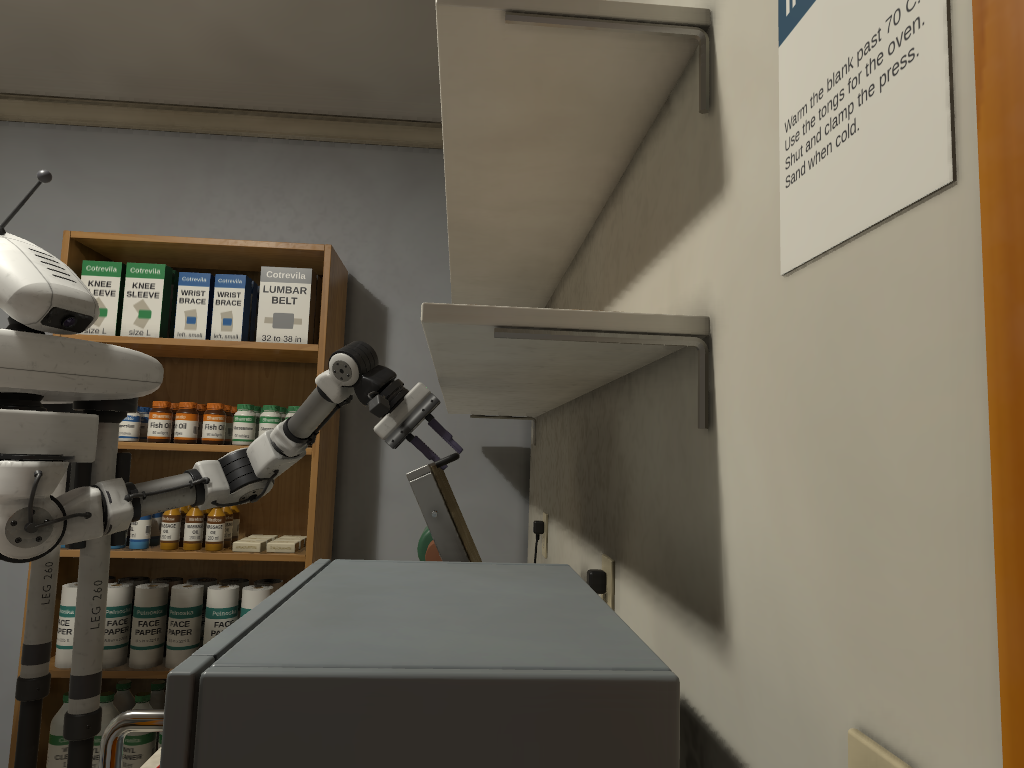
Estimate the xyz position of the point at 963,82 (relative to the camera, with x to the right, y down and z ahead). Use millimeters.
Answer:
(221, -147, 332)

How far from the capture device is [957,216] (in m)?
0.333

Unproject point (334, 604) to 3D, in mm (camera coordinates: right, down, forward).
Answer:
(-148, 184, 568)

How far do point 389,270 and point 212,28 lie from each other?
84.5 centimetres

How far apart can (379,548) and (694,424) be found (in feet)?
5.650

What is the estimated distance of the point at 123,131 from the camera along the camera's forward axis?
7.536 ft

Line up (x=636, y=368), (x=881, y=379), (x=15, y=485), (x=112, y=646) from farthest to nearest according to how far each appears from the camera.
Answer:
(x=112, y=646) > (x=15, y=485) > (x=636, y=368) > (x=881, y=379)

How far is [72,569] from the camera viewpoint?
2035 millimetres

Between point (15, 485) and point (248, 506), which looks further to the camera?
point (248, 506)

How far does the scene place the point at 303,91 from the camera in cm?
215.0

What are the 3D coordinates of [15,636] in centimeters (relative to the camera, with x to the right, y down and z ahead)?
(-154.3, 78.5, 211.3)

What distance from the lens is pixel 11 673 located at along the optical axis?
2.102m

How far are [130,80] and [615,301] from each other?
6.191 ft

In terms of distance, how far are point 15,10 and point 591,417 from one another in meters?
1.870

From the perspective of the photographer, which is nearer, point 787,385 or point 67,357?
point 787,385

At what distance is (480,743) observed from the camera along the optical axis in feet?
1.298

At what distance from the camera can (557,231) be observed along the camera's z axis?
134.2 cm

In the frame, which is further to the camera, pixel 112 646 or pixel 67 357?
pixel 112 646

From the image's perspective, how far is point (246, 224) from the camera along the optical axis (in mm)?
2297

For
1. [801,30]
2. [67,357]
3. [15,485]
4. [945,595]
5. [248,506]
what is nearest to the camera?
[945,595]

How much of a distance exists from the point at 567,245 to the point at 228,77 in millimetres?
1348

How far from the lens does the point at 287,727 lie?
0.388 metres

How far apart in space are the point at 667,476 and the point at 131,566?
2.001m
